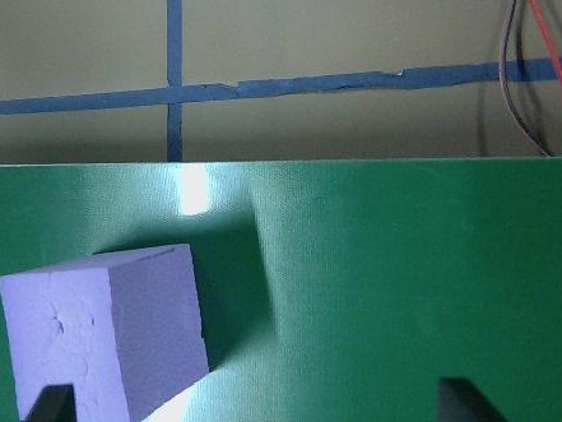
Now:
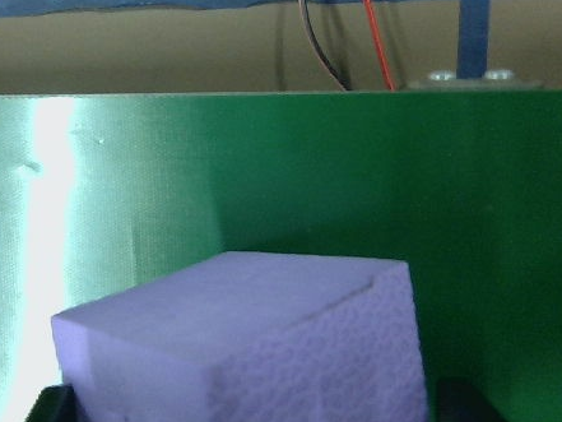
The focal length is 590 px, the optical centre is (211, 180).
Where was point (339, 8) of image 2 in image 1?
[535, 85]
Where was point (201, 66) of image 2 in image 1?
[410, 134]
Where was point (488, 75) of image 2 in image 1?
out of view
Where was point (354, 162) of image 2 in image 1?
out of view
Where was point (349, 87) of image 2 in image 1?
[546, 150]
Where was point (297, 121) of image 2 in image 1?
[517, 181]
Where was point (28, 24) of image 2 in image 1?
[263, 104]
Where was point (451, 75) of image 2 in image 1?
out of view
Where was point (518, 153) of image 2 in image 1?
out of view
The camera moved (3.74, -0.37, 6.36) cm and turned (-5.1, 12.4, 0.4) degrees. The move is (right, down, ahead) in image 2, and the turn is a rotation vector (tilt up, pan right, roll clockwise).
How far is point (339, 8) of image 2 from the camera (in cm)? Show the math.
Same point in image 1: (535, 85)
Lens distortion: small
Corrected for the turn = (535, 85) rotated by (5.1, -12.4, -0.4) degrees = (388, 39)
Shift in x = 388 - 339 = 49 px
Pixels from centre = 388 - 211 = 177 px
Depth = (focal length * move right - pixels from centre * move ahead) / shift = (590 * 3.74 - 177 * 6.36) / 49 = (2206.6 - 1125.72) / 49 = 1080.88 / 49 = 22.1 cm
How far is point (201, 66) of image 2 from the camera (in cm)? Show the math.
Same point in image 1: (410, 134)
Lens distortion: small
Corrected for the turn = (410, 134) rotated by (5.1, -12.4, -0.4) degrees = (276, 83)
Shift in x = 276 - 201 = 75 px
Pixels from centre = 276 - 211 = 65 px
Depth = (focal length * move right - pixels from centre * move ahead) / shift = (590 * 3.74 - 65 * 6.36) / 75 = (2206.6 - 413.4) / 75 = 1793.2 / 75 = 23.9 cm
